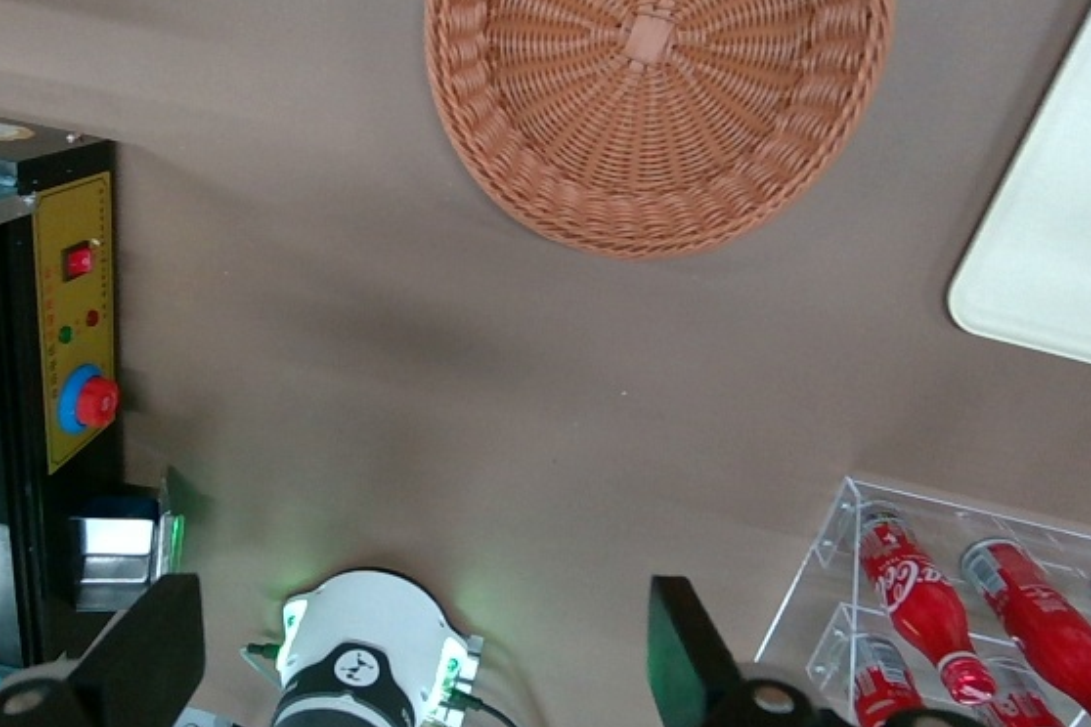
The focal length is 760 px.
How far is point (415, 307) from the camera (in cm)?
62.9
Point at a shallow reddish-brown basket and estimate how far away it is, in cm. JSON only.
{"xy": [659, 40], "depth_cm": 52.1}
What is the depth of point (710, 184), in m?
0.545
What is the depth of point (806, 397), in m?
0.619
